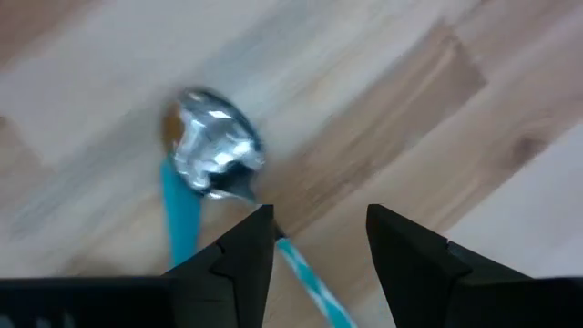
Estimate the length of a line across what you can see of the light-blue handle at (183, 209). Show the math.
Actual size: about 1.4 cm
Edges: (167, 212), (199, 208)
Size in pixels = sqrt((199 - 167)^2 + (212 - 208)^2) = 32 px
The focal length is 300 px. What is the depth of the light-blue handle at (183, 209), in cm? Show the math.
Depth = focal length * actual size / size in pixels = 300 * 1.4 / 32 = 13.1 cm
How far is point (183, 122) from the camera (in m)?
0.127
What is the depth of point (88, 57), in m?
0.128
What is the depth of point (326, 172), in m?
0.137
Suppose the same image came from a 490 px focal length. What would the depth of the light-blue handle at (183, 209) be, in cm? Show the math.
Depth = focal length * actual size / size in pixels = 490 * 1.4 / 32 = 21.4 cm
